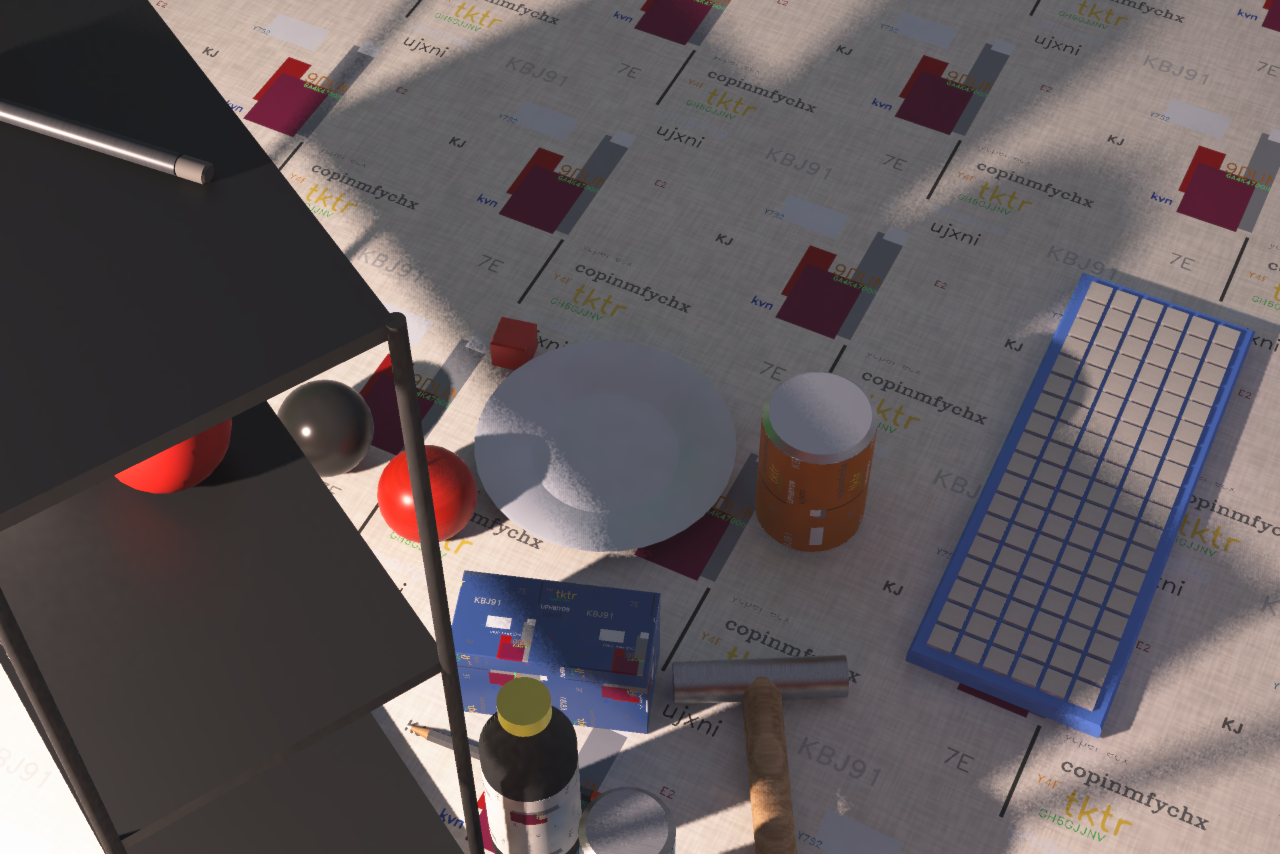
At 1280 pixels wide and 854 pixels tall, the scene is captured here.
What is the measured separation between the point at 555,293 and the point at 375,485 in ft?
0.691

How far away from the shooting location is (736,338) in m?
1.472

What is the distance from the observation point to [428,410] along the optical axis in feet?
4.701

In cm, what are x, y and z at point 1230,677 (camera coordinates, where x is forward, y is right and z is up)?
(130.3, 38.0, -16.1)

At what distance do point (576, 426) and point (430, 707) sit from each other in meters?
0.238

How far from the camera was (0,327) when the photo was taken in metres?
0.791

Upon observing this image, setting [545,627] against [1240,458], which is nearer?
[545,627]

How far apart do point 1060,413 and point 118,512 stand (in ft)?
2.201

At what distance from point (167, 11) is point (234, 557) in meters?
0.788

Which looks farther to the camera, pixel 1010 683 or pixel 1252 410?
pixel 1252 410

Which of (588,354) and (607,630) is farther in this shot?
(588,354)

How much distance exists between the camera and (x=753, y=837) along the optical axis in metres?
1.237

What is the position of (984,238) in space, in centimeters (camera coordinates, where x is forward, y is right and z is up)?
(152.9, 26.0, 14.2)

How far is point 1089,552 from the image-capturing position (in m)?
1.343

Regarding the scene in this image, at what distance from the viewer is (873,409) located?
1.297 metres

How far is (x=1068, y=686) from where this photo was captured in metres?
1.280

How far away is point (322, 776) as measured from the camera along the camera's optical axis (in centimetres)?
125.1
